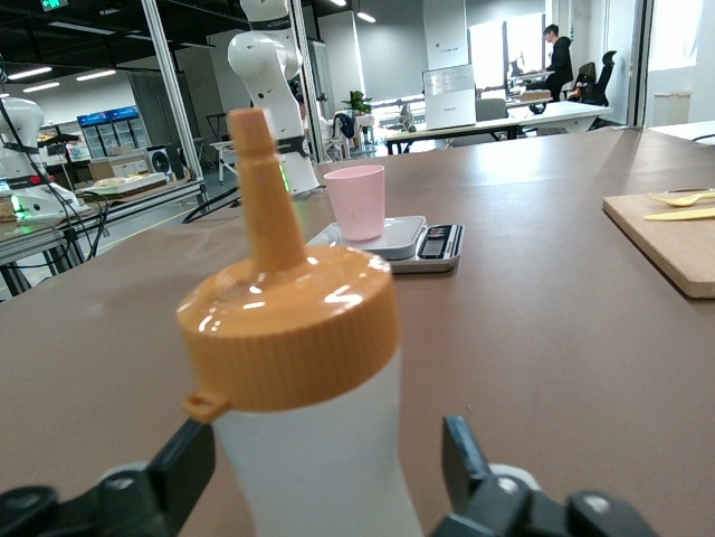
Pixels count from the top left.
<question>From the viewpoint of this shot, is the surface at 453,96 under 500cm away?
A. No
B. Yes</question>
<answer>B</answer>
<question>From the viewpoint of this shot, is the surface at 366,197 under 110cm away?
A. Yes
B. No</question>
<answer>A</answer>
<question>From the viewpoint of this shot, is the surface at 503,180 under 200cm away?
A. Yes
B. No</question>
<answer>A</answer>
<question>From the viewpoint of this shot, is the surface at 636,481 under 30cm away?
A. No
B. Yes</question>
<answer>B</answer>
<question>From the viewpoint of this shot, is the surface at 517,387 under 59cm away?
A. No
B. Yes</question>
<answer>B</answer>
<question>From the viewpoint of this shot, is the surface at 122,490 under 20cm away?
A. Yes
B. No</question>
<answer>A</answer>
